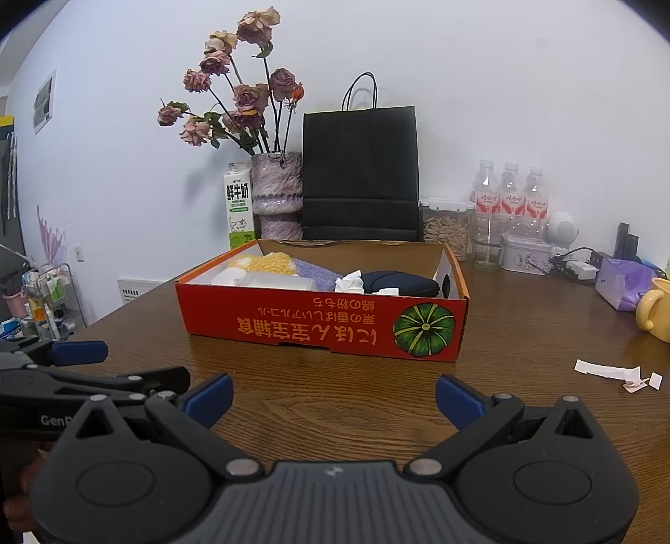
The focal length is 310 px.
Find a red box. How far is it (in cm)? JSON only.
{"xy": [408, 327], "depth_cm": 29.4}
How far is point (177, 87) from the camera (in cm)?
75.6
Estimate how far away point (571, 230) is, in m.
0.55
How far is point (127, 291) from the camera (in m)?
1.17
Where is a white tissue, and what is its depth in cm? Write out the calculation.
Pixel: (350, 282)
Opposite edges: (335, 282), (362, 282)
Apparent size = 362 - 335 = 27 px
Actual size ≈ 3.4 cm
Depth = focal length * actual size / apparent size = 310 * 3.4 / 27 = 39.0 cm
